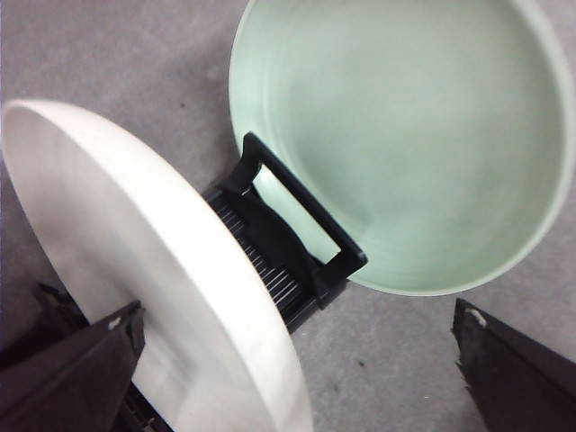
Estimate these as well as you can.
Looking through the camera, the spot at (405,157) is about 23.9 cm away.
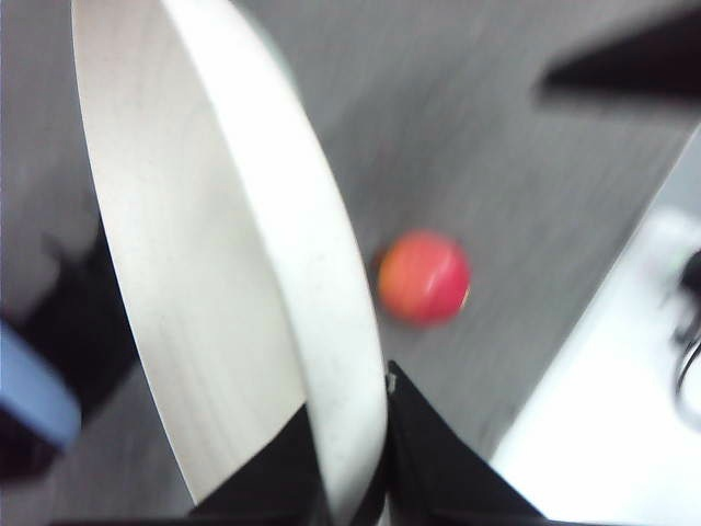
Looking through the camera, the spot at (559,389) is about 44.1 cm away.
